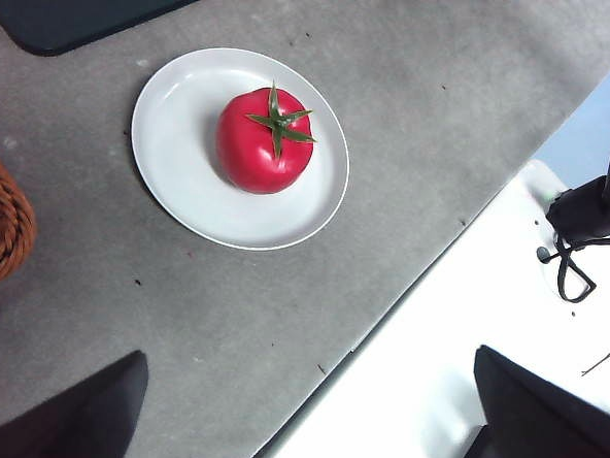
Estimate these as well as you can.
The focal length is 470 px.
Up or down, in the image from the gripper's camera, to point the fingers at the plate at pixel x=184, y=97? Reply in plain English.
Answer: Shift up.
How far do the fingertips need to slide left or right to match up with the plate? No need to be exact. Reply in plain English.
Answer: Maybe 111 mm to the left.
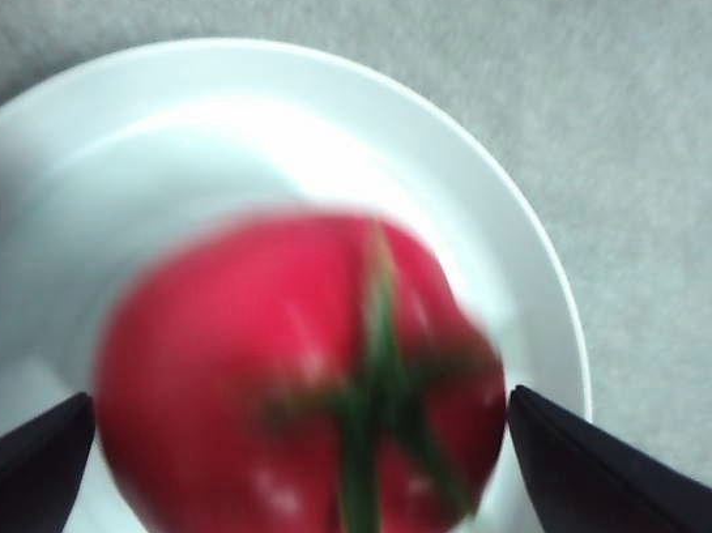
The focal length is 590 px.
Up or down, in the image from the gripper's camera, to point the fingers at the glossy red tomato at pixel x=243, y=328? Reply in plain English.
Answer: Shift up.
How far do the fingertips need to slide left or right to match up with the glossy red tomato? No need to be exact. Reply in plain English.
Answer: Maybe 12 mm to the left.
